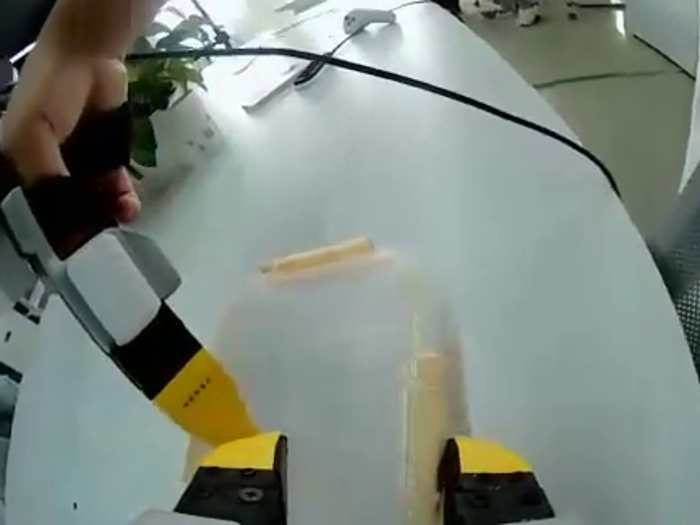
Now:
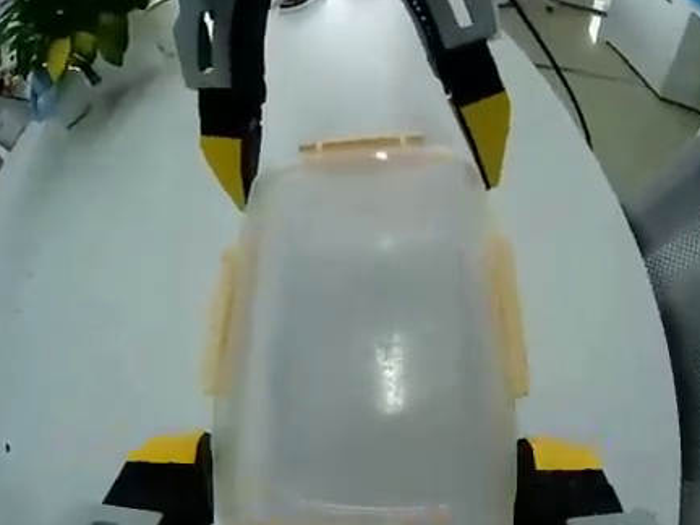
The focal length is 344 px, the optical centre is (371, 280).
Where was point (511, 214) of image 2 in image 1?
[508, 282]
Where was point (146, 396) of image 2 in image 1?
[183, 472]
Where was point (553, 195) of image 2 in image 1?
[558, 247]
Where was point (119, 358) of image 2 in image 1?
[163, 439]
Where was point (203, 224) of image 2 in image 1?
[226, 322]
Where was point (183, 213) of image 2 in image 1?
[211, 311]
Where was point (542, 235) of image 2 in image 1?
[544, 300]
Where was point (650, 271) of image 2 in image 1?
[687, 311]
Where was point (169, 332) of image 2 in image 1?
hidden
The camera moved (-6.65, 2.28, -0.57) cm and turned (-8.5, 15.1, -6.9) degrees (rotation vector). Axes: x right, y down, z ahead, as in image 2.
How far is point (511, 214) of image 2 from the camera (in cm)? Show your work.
Match in image 1: (508, 282)
Lens distortion: too large to triangulate
Depth by eye: about 22.4 cm
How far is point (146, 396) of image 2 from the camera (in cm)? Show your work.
Match in image 1: (183, 472)
Lens distortion: too large to triangulate
Depth by eye: about 19.4 cm
